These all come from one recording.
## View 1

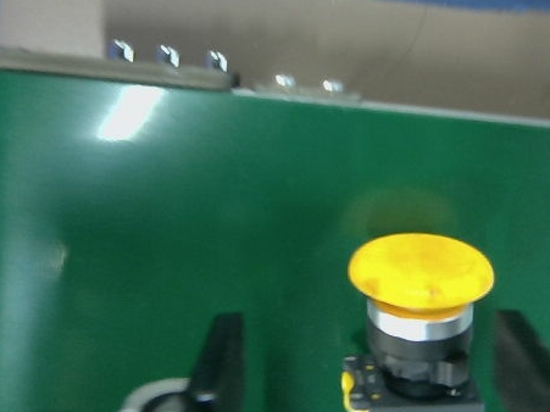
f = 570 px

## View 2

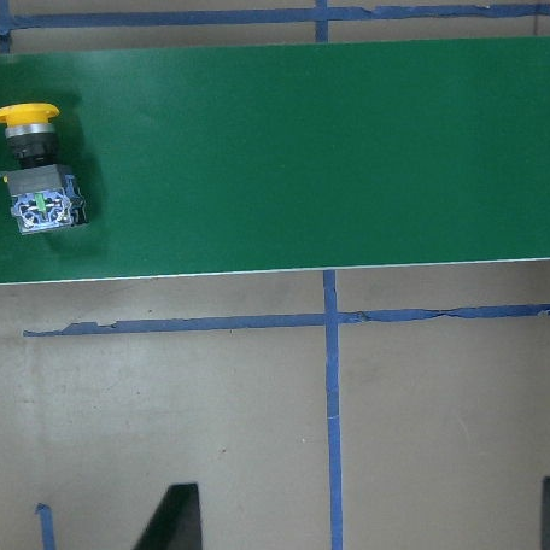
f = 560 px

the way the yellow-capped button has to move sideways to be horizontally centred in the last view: right.
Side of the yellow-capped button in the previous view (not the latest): right.
